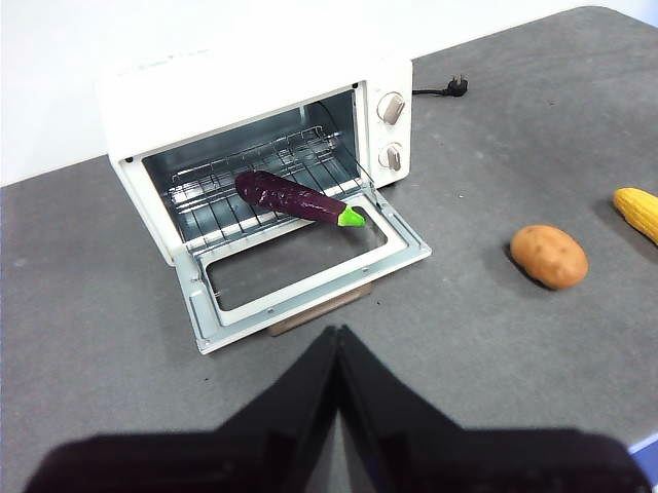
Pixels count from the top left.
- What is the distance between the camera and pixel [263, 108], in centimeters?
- ~51.6 cm
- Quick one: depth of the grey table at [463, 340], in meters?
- ~0.528 m
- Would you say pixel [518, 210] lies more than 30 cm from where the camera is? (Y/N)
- Y
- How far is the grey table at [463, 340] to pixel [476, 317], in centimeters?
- ~3.6 cm
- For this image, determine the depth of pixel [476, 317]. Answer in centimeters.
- ~54.7 cm
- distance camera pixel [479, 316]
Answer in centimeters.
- ~54.7 cm
